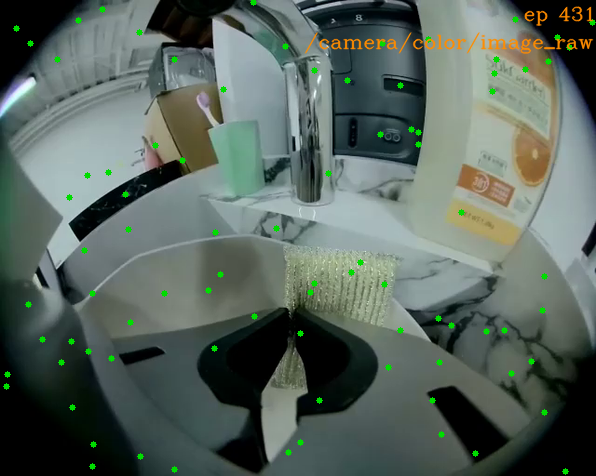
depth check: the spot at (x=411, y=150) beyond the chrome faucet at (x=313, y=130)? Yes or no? yes
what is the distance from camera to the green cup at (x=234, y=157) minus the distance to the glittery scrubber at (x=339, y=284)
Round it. 4 centimeters farther.
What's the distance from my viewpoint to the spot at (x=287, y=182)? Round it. 20 centimeters or so.
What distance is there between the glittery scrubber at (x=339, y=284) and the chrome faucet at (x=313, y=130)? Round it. They're about 13 centimeters apart.
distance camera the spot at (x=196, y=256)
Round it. 13 centimeters.
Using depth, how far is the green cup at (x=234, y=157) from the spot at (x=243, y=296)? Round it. Estimated: 17 centimeters.
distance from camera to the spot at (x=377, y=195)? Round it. Around 15 centimeters.
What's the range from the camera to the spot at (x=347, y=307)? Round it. The camera is 11 centimeters from the spot at (x=347, y=307).
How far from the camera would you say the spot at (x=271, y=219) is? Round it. Depth: 15 centimeters.
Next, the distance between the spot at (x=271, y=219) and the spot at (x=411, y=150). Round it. Around 48 centimeters, point to point.
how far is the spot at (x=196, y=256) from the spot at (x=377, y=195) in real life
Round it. About 21 centimeters.
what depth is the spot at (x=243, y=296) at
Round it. About 15 centimeters from the camera.
